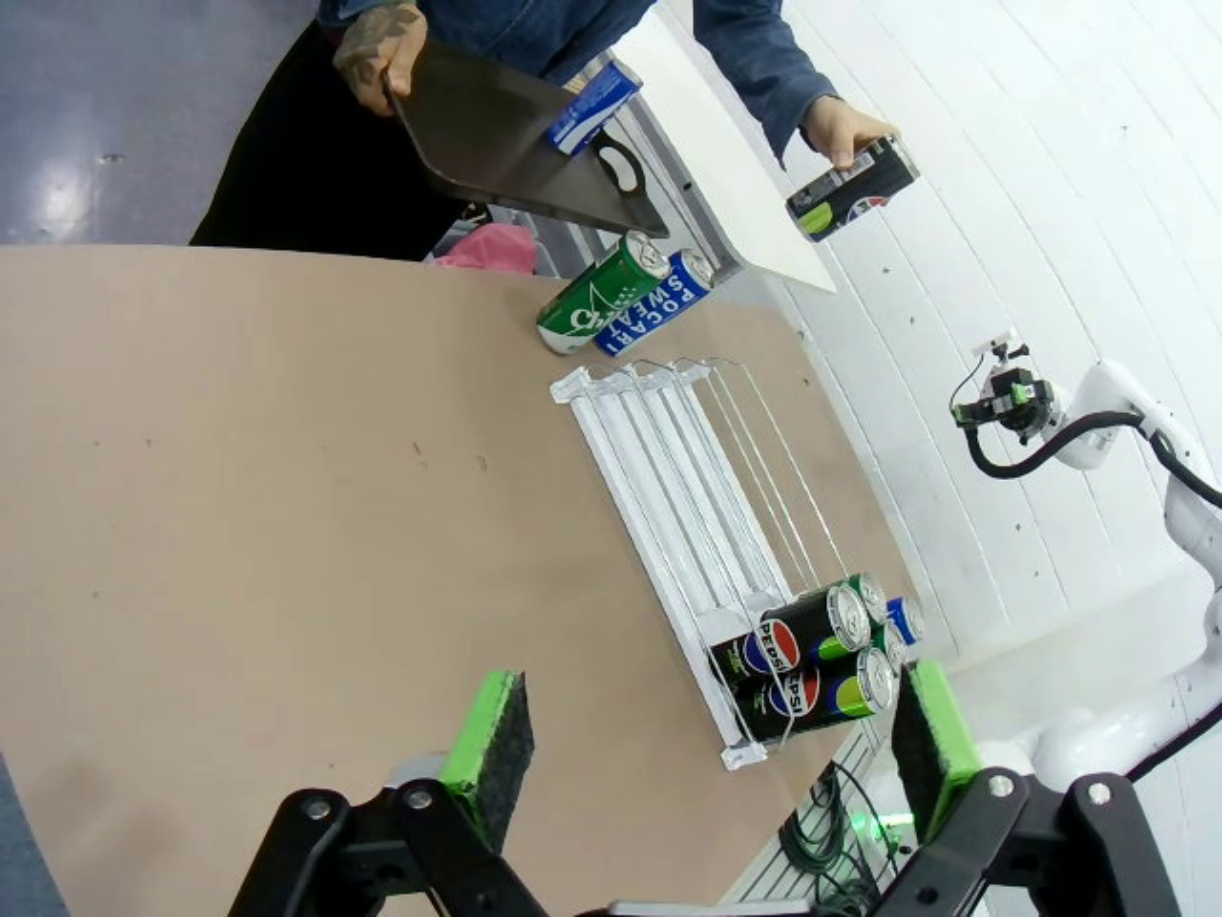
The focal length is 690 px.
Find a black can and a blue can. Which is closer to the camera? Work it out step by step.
Black can: pixel (821, 625), depth ≈ 52.0 cm
Blue can: pixel (902, 610), depth ≈ 63.8 cm
Comparison: 52.0 < 63.8
Answer: black can
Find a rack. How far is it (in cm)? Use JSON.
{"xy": [715, 497], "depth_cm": 72.3}
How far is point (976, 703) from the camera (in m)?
1.881
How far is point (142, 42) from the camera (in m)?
1.449
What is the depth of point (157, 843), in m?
0.247
